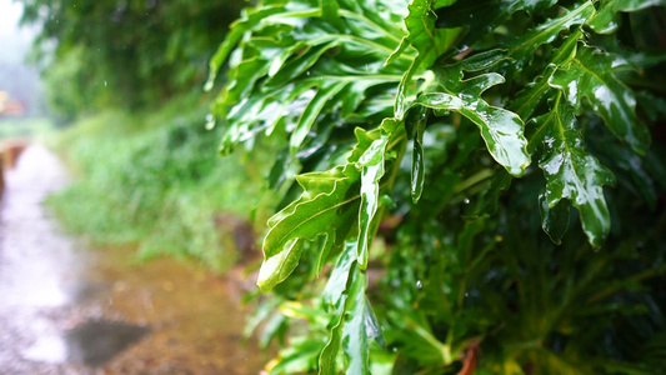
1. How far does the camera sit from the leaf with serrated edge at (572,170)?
Roughly 89.6 cm.
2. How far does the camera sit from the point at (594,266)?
Roughly 126.7 cm.
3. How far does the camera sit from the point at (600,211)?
Roughly 89.0 cm.
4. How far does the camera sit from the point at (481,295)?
Roughly 128.7 cm.
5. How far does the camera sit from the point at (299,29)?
Roughly 109.4 cm.
